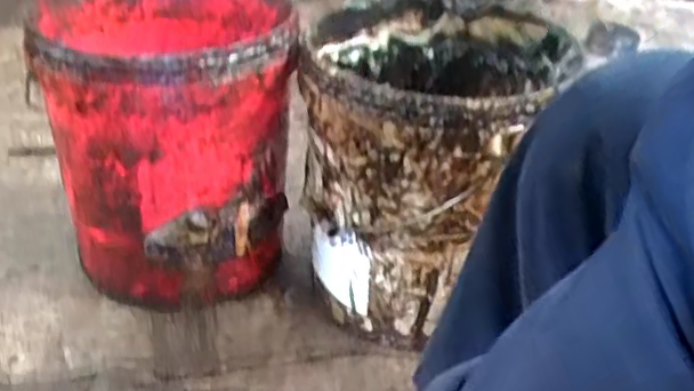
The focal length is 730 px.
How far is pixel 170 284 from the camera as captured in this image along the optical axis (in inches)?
33.54

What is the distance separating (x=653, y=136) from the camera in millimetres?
233

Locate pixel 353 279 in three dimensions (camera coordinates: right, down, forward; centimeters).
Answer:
(0.7, 9.5, 82.6)

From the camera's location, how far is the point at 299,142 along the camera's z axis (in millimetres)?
1185

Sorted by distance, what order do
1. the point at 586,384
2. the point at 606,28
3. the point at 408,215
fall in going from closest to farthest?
the point at 586,384, the point at 408,215, the point at 606,28

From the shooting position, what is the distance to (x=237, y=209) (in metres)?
0.830

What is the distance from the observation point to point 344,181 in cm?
76.5

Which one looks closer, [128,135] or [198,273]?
[128,135]

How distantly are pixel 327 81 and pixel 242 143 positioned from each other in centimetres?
12.5

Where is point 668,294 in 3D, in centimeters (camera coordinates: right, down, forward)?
(10.1, 3.1, 23.0)

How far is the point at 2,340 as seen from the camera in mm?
818

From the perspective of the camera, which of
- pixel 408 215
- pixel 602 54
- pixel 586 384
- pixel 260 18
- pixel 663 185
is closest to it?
pixel 663 185

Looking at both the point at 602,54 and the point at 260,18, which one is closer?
the point at 260,18

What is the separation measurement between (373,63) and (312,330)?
0.346 m

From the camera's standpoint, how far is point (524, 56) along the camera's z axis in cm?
87.1

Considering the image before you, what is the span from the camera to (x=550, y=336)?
0.934ft

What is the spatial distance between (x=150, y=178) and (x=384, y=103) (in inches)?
10.87

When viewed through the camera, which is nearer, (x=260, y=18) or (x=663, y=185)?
(x=663, y=185)

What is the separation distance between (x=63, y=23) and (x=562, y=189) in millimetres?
788

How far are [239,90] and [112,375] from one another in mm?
340

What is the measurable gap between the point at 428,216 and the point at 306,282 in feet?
0.799

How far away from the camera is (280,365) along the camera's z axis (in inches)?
32.34

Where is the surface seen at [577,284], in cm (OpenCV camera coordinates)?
(8.8, 3.4, 28.0)
